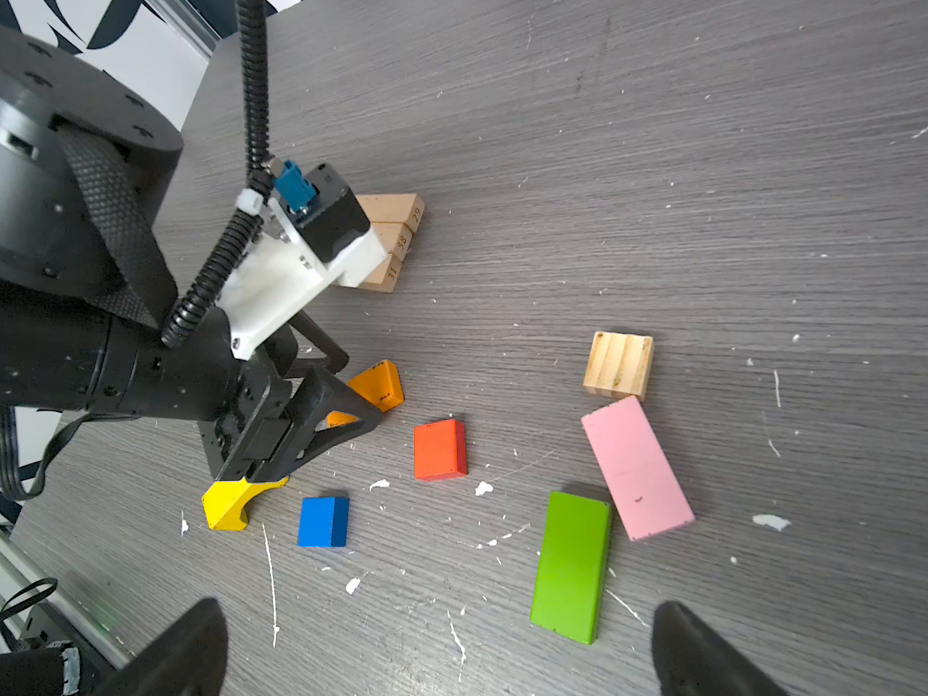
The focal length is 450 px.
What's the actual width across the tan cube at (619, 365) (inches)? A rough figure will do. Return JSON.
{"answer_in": 1}
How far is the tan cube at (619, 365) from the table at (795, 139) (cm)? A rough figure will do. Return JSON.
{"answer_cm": 15}
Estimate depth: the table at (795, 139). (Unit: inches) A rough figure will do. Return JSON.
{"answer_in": 9}
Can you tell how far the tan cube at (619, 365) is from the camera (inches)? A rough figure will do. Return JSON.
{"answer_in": 9}
